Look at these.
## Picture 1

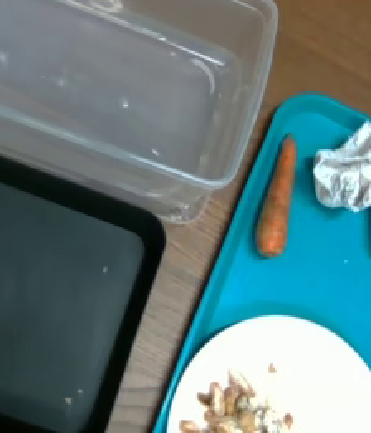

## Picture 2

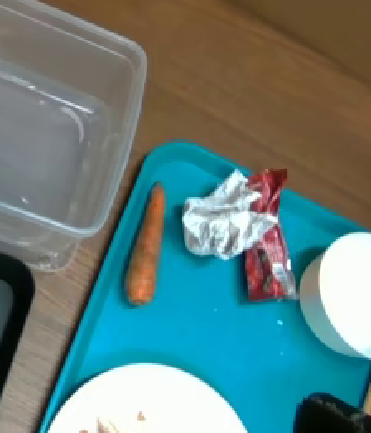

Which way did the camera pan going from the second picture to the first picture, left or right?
left
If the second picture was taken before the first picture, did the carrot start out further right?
no
